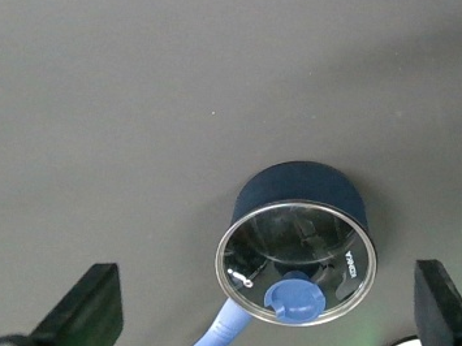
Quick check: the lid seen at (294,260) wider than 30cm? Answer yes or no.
No
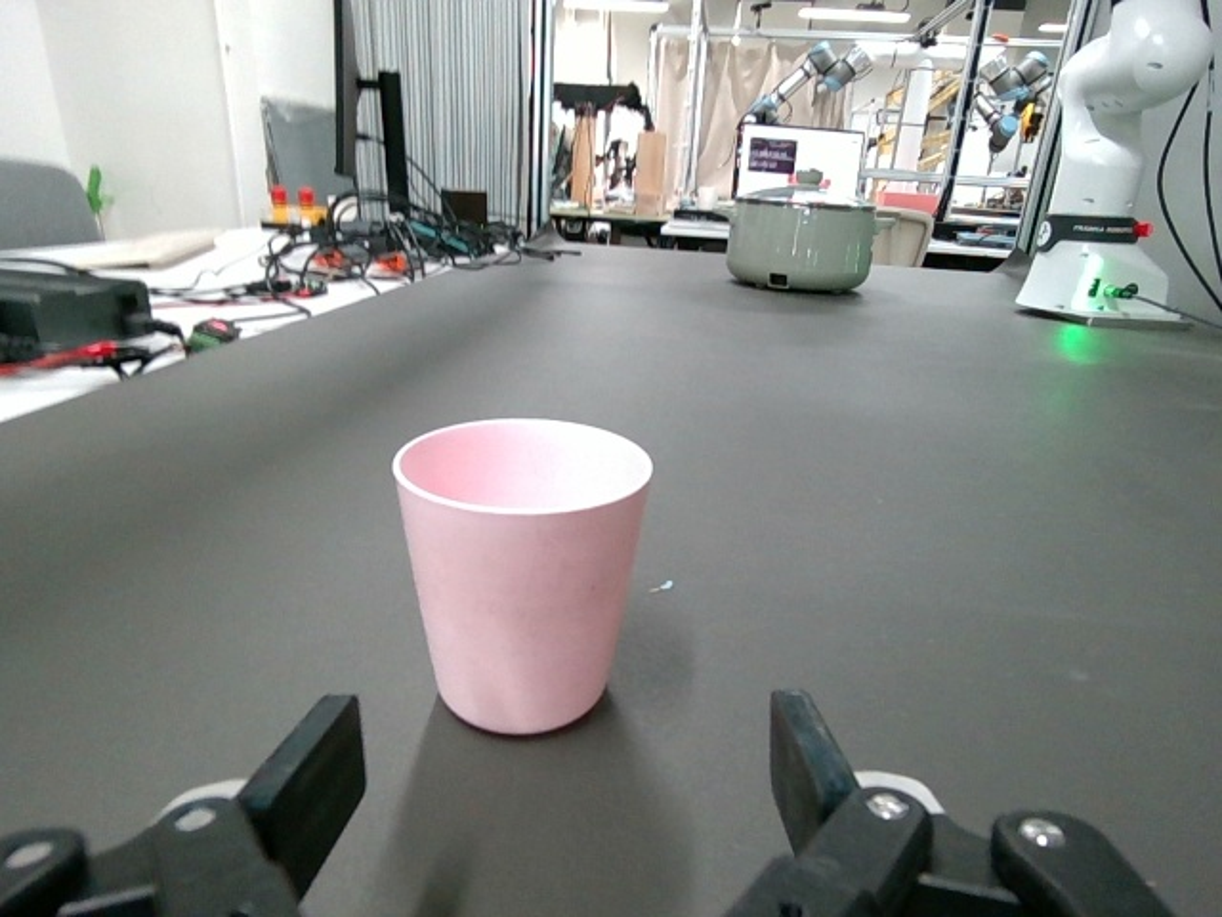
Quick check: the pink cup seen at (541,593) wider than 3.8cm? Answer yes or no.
Yes
